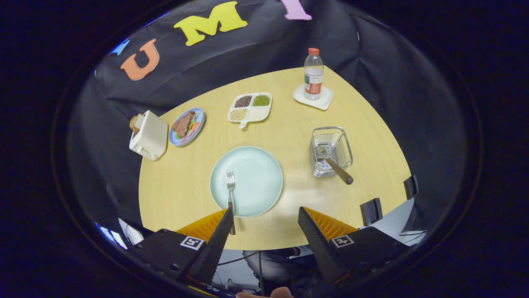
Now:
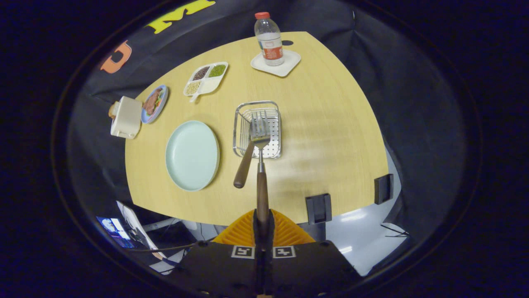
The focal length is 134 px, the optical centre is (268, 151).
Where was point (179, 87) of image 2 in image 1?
[219, 112]
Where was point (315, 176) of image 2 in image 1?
[365, 187]
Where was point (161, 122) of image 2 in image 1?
[197, 146]
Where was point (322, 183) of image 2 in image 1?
[370, 191]
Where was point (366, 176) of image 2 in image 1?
[398, 180]
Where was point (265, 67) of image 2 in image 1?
[307, 100]
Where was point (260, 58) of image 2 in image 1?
[300, 91]
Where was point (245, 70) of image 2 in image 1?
[288, 102]
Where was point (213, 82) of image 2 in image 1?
[261, 112]
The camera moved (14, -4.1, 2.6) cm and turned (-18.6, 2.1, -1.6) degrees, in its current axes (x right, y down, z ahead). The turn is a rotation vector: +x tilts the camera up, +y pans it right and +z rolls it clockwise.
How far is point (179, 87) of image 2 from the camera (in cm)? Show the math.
Same point in image 1: (219, 112)
Lens distortion: too large to triangulate
Depth ≈ 39.0 cm
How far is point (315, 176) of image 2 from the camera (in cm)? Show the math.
Same point in image 1: (365, 187)
Lens distortion: too large to triangulate
Depth ≈ 27.1 cm
